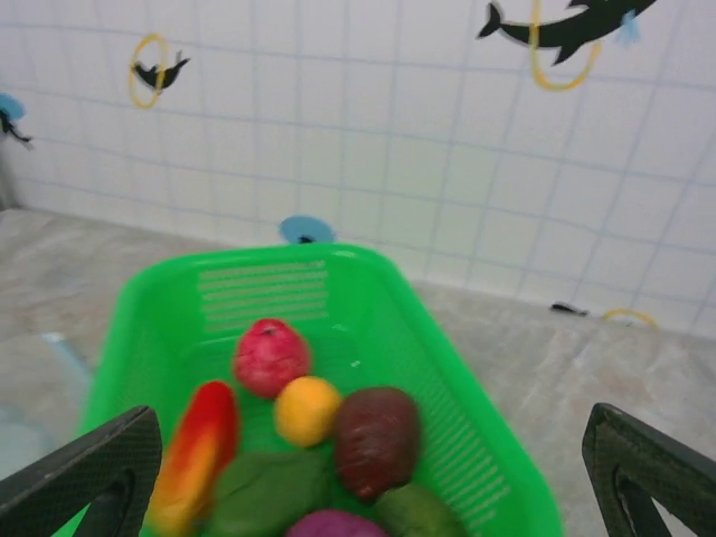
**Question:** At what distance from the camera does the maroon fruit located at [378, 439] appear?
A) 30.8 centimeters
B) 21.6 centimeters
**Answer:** A) 30.8 centimeters

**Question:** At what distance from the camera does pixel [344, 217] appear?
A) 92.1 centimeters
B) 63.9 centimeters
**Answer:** B) 63.9 centimeters

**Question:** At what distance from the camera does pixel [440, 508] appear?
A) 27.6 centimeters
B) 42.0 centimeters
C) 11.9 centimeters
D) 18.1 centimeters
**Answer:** A) 27.6 centimeters

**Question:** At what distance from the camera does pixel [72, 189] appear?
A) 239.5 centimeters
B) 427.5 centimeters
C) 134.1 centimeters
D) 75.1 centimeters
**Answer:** D) 75.1 centimeters

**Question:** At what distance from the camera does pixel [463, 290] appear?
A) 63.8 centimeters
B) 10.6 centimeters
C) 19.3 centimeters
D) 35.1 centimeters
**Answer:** A) 63.8 centimeters

